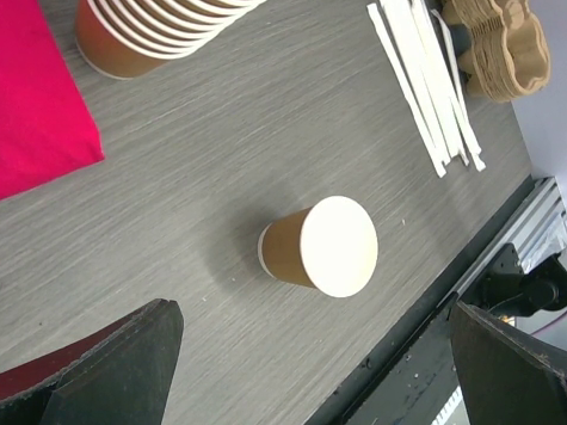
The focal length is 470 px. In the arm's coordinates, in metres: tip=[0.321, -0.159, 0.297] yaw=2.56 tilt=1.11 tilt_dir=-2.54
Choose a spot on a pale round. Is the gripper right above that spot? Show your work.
Pale round: at (338, 235)
Going straight down, the gripper lands at: (100, 300)
Offset right in the image ≈ 0.169 m
Offset up in the image ≈ 0.056 m
Image right, in the arm's axes = (cos(yaw), sin(yaw)) = (cos(2.56), sin(2.56)) = (-0.836, 0.549)
Image up, in the arm's axes = (-sin(yaw), cos(yaw)) = (-0.549, -0.836)
Move = offset right × image right + offset up × image up = 0.169 × (-0.836, 0.549) + 0.056 × (-0.549, -0.836) = (-0.172, 0.046) m
Target = tip + move = (0.321, -0.159) + (-0.172, 0.046) = (0.149, -0.113) m
Length of the move = √((-0.172)² + 0.046²) = 0.178 m
Lined up (within 0.02 m)? 0.178 ≥ 0.02, so no
